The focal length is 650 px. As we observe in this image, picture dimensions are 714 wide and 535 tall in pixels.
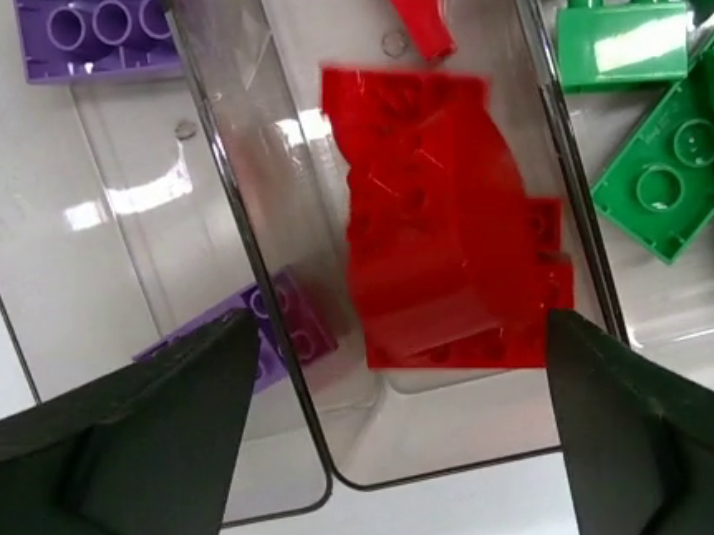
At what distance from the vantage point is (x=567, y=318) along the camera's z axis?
12.8cm

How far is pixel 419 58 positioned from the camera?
0.199 m

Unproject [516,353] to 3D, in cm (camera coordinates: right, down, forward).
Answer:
(4.4, 2.4, 17.8)

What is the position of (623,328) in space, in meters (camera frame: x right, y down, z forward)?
(0.060, 0.014, 0.141)

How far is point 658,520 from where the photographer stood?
0.071 m

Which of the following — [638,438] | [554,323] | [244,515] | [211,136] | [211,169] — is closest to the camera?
[638,438]

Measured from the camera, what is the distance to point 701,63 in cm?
16.3

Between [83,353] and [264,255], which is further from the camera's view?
[83,353]

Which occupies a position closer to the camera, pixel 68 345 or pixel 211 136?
pixel 211 136

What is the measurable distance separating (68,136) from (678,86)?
199mm

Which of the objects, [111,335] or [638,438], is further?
[111,335]

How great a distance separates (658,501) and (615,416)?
0.018 meters

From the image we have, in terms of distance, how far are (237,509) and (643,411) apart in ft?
0.455

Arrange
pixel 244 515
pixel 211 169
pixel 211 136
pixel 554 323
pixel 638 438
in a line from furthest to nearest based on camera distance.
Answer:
pixel 211 169
pixel 244 515
pixel 211 136
pixel 554 323
pixel 638 438

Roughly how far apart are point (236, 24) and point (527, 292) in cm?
11.2

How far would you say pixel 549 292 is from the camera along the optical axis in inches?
6.84

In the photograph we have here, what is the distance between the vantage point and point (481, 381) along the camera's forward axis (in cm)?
21.6

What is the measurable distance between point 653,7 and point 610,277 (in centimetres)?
6.8

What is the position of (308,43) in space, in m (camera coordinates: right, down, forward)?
(-0.015, -0.072, 0.208)

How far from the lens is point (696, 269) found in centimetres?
18.8

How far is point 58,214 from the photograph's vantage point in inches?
9.39

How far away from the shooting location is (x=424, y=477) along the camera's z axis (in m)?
0.162

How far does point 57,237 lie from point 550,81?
0.602 feet
